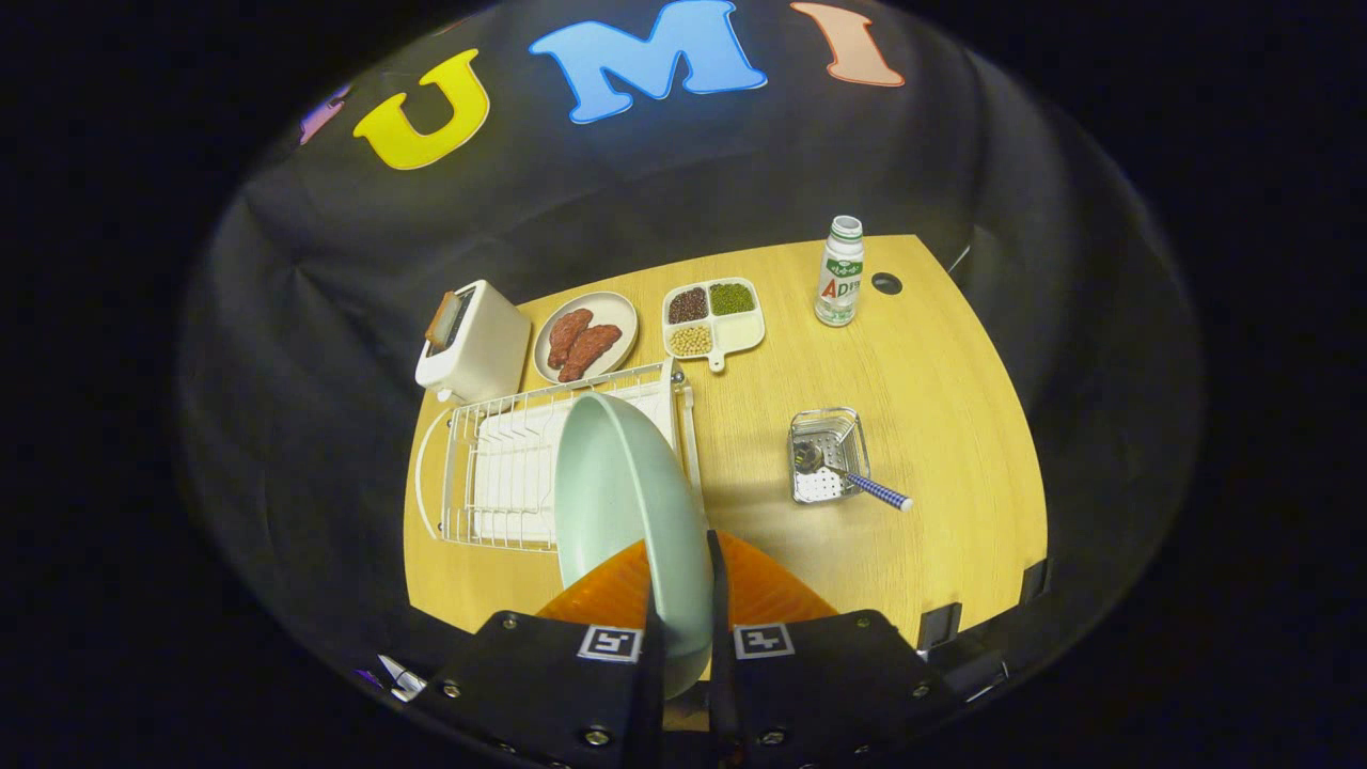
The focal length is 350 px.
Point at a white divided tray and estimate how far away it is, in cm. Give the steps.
Position in the image: (715, 318)
Opposite edges: (664, 334), (764, 318)
Span in pixels = √((764 - 664)² + (334 - 318)²) = 101 px
Real span ≈ 15.9 cm
Depth = focal length · real span / span in pixels = 350 · 15.9 / 101 = 55.1 cm
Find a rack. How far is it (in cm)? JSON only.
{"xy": [513, 470], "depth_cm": 49.7}
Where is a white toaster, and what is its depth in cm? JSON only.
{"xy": [476, 342], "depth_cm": 47.8}
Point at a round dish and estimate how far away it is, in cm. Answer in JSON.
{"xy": [584, 338], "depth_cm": 57.5}
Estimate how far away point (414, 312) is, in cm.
68.3
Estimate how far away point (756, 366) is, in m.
0.498
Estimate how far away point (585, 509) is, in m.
0.236
